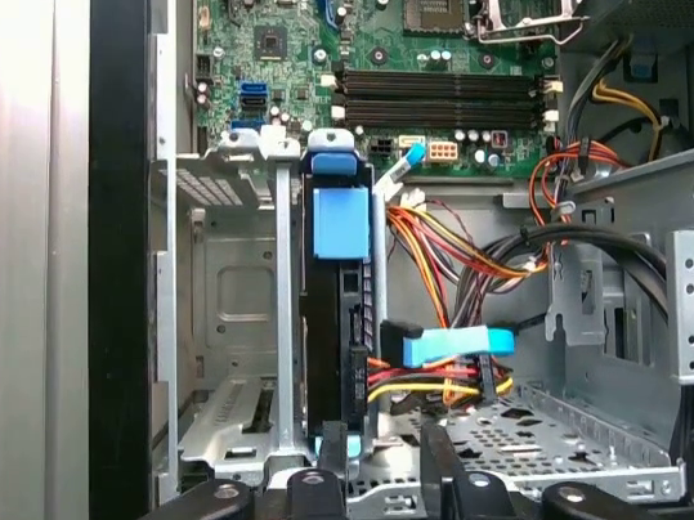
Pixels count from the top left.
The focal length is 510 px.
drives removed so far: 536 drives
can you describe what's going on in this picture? it's a view into an open metal computer case, with a green circuit board at the top and a dark drive with blue parts in the middle. bundles of colored cables run along the right side, and black gripper parts show at the bottom edge.
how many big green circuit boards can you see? just one
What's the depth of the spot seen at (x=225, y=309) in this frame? 342mm
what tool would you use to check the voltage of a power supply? a multimeter
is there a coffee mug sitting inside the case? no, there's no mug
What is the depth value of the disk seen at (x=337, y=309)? 197mm
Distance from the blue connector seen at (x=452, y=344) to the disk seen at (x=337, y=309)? 48mm
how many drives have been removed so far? 536 drives
